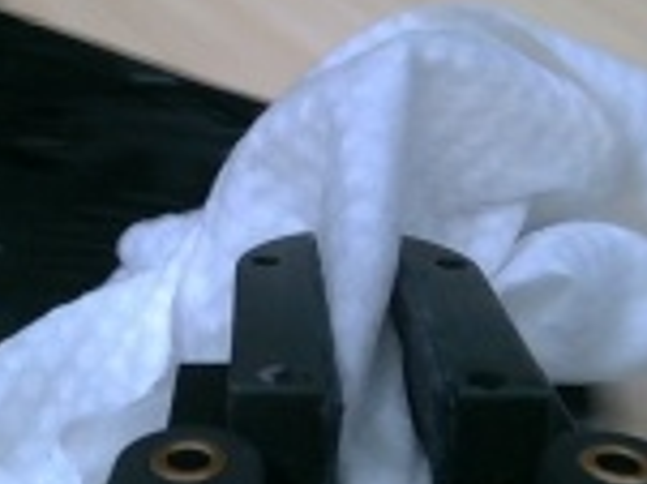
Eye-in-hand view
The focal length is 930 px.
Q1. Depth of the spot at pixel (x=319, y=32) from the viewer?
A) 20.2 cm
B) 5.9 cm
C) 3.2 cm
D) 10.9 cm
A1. A

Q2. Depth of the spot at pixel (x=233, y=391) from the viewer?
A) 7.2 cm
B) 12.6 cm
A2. A

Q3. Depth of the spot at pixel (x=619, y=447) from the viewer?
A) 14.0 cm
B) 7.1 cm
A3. B

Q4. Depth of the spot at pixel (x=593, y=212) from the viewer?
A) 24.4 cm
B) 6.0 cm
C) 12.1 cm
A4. C

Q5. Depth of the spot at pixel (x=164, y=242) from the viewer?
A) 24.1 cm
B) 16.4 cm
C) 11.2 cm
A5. C

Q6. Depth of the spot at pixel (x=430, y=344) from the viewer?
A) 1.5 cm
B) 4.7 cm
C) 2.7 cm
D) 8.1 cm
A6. D

